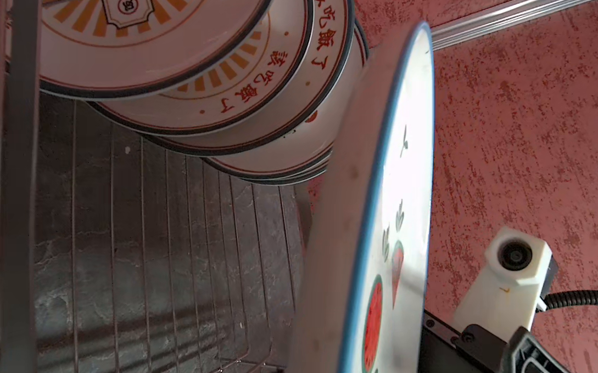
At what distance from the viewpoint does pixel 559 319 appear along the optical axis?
630 mm

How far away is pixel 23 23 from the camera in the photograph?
125mm

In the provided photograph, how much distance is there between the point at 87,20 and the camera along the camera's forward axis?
20.3 cm

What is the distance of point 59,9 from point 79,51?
0.031 m

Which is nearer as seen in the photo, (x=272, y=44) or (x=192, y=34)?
(x=192, y=34)

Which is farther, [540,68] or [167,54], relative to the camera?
[540,68]

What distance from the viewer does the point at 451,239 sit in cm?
70.7

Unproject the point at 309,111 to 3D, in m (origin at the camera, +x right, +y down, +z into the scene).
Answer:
(0.008, -0.049, 0.257)

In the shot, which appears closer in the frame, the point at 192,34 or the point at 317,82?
the point at 192,34

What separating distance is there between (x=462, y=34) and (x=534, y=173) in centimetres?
29.6

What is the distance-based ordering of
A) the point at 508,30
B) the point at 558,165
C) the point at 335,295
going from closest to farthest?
1. the point at 335,295
2. the point at 558,165
3. the point at 508,30

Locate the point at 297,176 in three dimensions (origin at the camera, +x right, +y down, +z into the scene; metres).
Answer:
(-0.001, -0.009, 0.362)

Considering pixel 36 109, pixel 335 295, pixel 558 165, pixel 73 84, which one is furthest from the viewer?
pixel 558 165

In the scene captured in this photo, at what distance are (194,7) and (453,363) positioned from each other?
0.251 m

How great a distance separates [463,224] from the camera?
27.76 inches

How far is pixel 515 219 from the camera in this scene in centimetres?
67.8

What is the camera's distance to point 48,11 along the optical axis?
0.669 feet

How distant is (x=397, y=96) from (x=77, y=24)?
7.74 inches

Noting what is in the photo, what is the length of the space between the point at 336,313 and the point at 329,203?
0.020m

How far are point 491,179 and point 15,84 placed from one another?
0.743m

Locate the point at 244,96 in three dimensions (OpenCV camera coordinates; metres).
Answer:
(-0.037, -0.058, 0.252)

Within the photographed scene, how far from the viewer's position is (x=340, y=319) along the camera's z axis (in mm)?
66

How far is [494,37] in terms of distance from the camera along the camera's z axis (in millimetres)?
749
